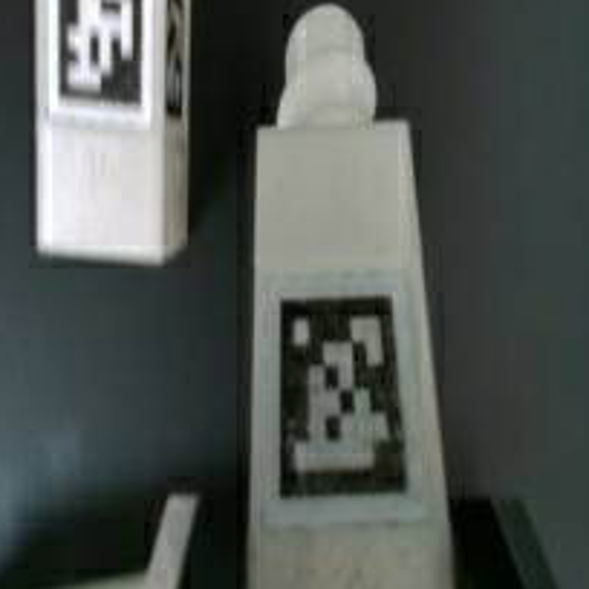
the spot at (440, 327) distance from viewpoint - 14.8 cm.
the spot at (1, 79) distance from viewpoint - 13.8 cm.
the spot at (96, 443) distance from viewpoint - 14.8 cm.
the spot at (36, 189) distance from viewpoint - 14.1 cm.
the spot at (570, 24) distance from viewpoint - 14.1 cm.
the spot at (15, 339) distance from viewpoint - 14.4 cm.
